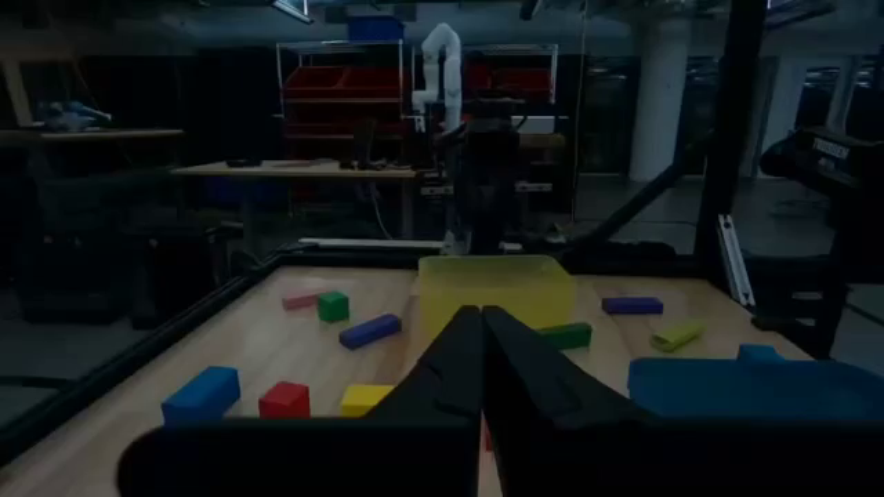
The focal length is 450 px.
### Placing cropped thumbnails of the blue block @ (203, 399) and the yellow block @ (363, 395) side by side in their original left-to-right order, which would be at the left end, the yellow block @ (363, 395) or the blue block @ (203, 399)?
the blue block

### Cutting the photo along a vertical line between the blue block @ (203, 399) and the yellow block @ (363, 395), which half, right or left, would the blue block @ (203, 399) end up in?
left

